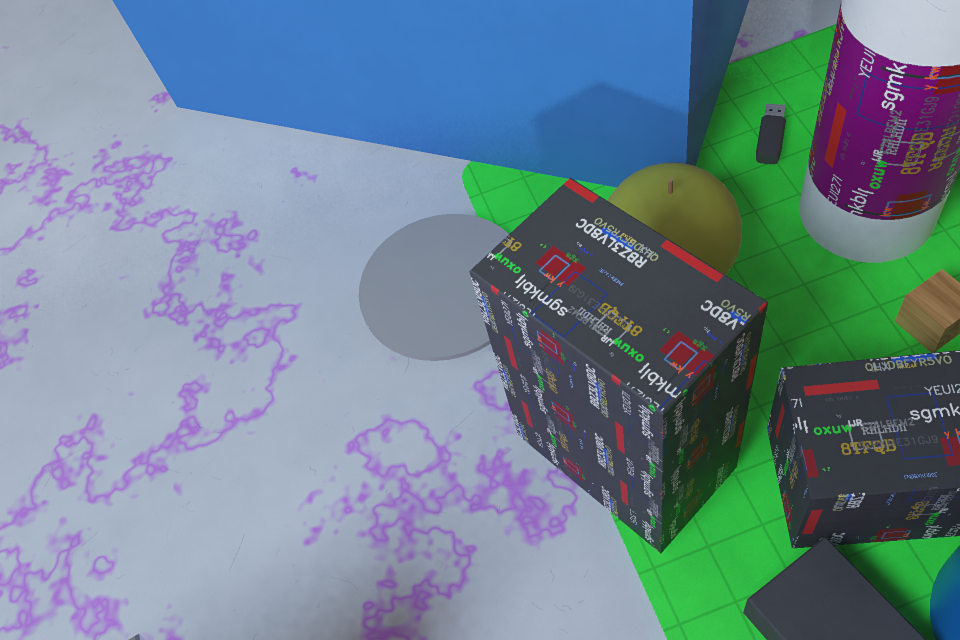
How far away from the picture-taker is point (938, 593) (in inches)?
16.60

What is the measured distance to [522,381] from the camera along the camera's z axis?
0.432 metres

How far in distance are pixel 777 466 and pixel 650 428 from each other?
15.2 cm

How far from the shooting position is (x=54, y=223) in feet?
2.153

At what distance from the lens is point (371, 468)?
1.702 ft

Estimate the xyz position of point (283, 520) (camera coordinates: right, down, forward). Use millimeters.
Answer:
(-107, 110, 511)

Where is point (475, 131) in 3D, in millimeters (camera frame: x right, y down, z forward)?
(-3, -120, 593)

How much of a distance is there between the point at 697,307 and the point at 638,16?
189 mm

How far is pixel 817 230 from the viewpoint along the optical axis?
0.539 meters

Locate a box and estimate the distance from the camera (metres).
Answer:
[621,357], 0.345 metres

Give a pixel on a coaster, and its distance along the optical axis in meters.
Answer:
(429,287), 0.568 meters

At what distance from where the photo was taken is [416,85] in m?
0.575

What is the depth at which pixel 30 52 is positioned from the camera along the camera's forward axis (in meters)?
0.761

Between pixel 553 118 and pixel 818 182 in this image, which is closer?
pixel 818 182

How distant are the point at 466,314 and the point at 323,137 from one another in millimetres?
192

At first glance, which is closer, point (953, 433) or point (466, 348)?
point (953, 433)

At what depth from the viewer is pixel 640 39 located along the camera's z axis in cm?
48.1

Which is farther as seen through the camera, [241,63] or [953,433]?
[241,63]

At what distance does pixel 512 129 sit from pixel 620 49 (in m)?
0.105
